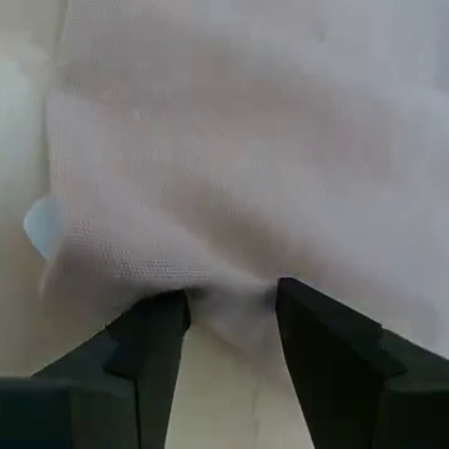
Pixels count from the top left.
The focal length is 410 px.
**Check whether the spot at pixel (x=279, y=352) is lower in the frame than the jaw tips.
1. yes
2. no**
1. yes

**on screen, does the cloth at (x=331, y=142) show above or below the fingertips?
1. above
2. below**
1. above

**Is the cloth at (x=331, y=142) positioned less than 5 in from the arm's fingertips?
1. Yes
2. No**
1. Yes

